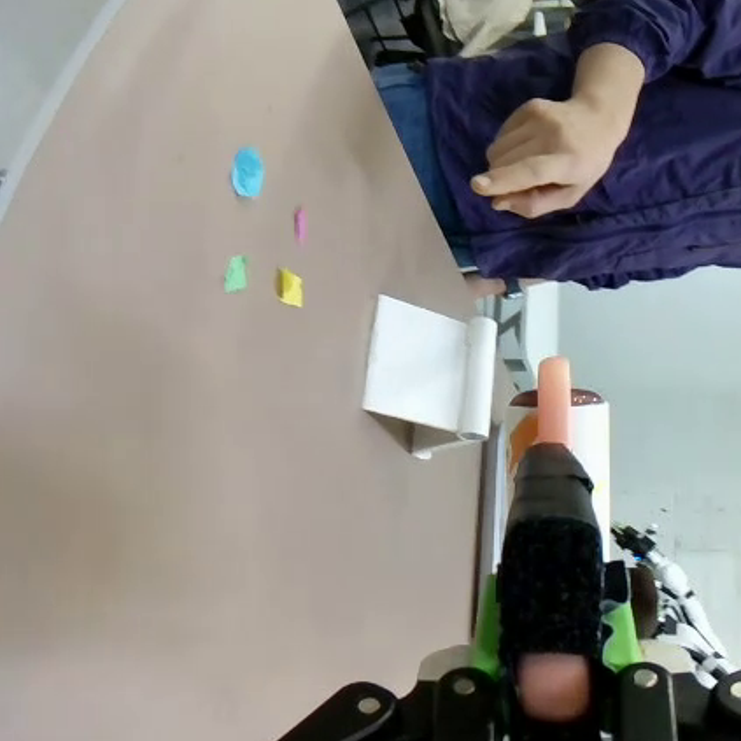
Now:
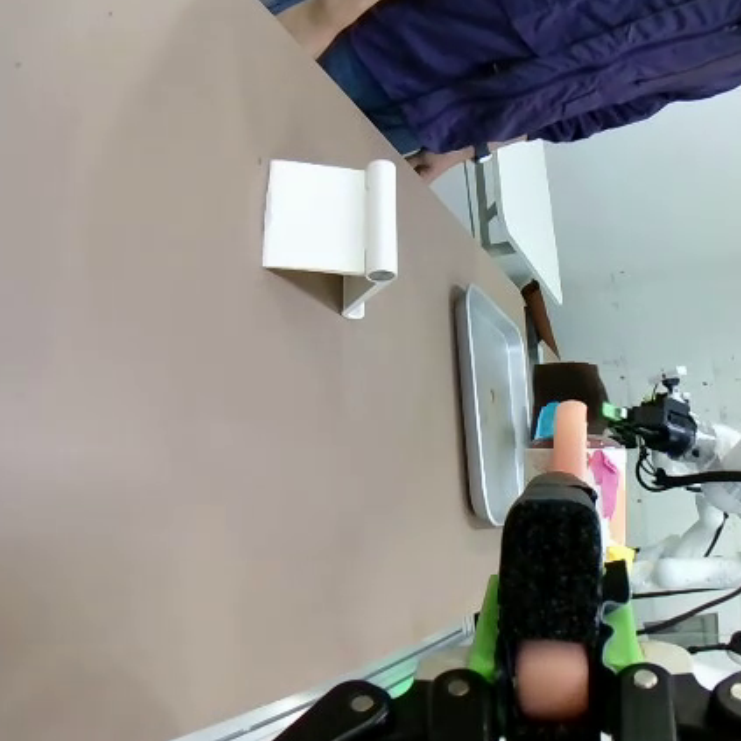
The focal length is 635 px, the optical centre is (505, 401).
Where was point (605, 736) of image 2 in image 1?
on the gripper
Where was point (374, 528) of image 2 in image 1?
[408, 665]
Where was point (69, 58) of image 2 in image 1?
[229, 159]
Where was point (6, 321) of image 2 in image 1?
[146, 470]
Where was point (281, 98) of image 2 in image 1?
[392, 226]
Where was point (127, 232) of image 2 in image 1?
[260, 370]
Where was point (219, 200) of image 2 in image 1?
[336, 337]
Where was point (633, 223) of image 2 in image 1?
[619, 346]
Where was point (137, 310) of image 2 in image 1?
[261, 458]
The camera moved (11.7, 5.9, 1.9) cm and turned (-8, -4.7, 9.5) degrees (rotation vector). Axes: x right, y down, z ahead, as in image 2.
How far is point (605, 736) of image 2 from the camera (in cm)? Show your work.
Same point in image 1: it moves with the camera, so can't triangulate
Depth ≈ 10.0 cm
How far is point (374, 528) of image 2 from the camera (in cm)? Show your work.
Same point in image 1: (408, 665)
Lens distortion: too large to triangulate
Depth ≈ 58.8 cm
